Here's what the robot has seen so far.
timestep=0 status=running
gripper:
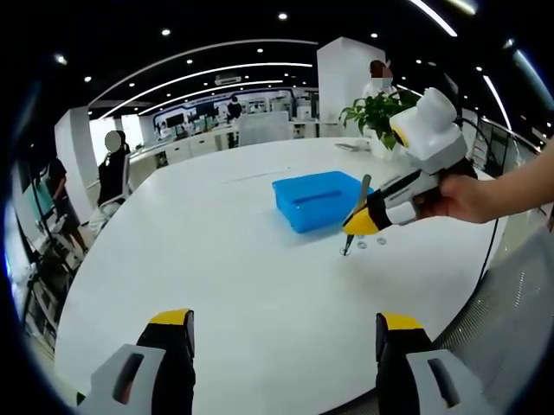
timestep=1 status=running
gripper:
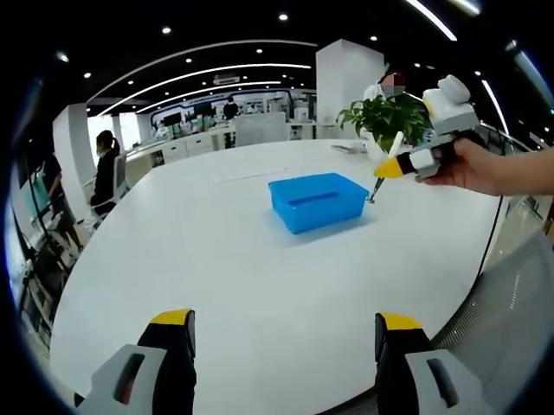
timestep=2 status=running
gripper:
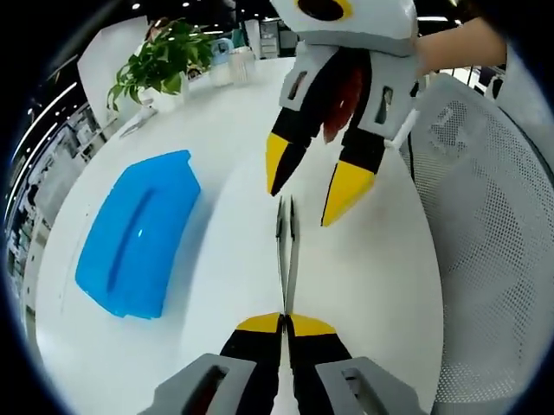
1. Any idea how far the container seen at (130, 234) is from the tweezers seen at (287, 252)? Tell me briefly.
Best guess: 20.2 cm.
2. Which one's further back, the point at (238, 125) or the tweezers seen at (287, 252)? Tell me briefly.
It's the point at (238, 125).
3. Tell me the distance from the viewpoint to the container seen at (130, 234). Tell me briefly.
It's 17.0 cm away.
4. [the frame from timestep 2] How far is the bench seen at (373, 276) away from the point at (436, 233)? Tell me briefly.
It comes to 9.9 cm.
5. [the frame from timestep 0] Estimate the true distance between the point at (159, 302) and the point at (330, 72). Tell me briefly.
Just about 354.5 cm.
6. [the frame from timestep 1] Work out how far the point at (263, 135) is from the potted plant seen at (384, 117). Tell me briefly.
Straight line: 122.9 cm.
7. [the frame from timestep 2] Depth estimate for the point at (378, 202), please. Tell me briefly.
It's roughly 17.0 cm from the lens.
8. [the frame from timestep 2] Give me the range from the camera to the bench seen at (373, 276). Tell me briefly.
It's roughly 13.3 cm from the lens.
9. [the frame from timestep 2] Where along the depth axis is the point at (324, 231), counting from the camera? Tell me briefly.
The camera is 15.8 cm from the point at (324, 231).
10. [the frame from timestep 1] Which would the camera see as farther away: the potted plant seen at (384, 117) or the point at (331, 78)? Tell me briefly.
The point at (331, 78), by depth.
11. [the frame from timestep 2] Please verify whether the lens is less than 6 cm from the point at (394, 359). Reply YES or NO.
NO.
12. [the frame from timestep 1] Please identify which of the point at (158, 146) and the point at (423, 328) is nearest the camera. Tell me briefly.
The point at (423, 328) is nearer.
